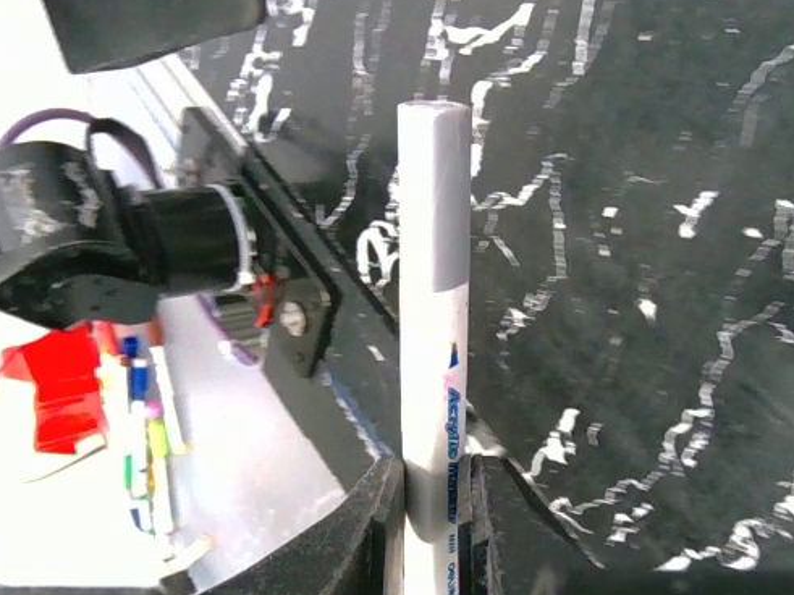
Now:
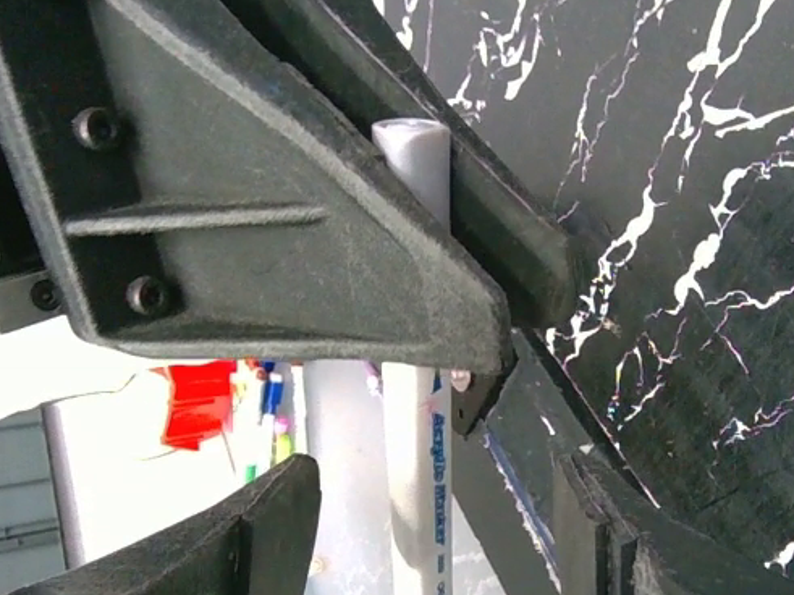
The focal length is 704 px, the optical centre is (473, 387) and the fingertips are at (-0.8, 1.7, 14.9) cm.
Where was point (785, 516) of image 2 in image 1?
[561, 388]
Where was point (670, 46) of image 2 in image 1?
out of view
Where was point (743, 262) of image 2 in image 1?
[499, 165]
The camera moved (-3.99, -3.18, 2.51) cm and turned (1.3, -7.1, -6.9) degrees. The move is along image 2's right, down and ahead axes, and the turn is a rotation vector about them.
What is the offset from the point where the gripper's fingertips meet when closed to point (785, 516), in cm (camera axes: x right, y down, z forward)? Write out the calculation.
Match in image 1: (561, 388)
Lens distortion: small
With the camera's turn undone = (561, 388) rotated by (-1.3, 7.1, 6.9) degrees = (650, 420)
Shift in x = 650 - 785 = -135 px
Pixels from centre = 650 - 473 = 177 px
Depth = (focal length × move right - pixels from centre × move ahead) / shift = (704 × (-3.99) - 177 × 2.51) / (-135) = (-2808.96 - 444.27) / (-135) = -3253.23 / (-135) = 24.1 cm
Right of the camera = (x - centre x) × depth / focal length = (785 - 473) × 24.1 / 704 = 10.7 cm
Down from the camera = (y - centre y) × depth / focal length = (516 - 387) × 24.1 / 704 = 4.4 cm
From the fingertips = (right, down, depth) - fingertips = (10.7, 4.4, 24.1) - (-0.8, 1.7, 14.9) = (11.5, 2.7, 9.2) cm
Is that point where the fingertips would close? no
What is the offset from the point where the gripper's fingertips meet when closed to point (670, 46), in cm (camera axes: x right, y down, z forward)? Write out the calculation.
Match in image 1: out of view, so can't triangulate
Depth ≈ 25.3 cm
Right of the camera ≈ 7.2 cm
Down from the camera ≈ -12.4 cm
From the fingertips = (right, down, depth) - fingertips = (7.2, -12.4, 25.3) - (-0.8, 1.7, 14.9) = (8.0, -14.1, 10.4) cm
Is that point where the fingertips would close? no
